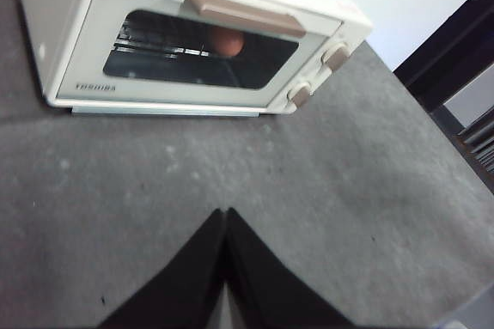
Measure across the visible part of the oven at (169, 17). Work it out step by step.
Actual size ≈ 39.6 cm
Opposite edges: (25, 17), (364, 17)
Apparent size = 364 - 25 = 339 px
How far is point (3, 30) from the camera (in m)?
0.45
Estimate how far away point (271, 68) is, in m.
0.49
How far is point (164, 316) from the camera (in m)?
0.07
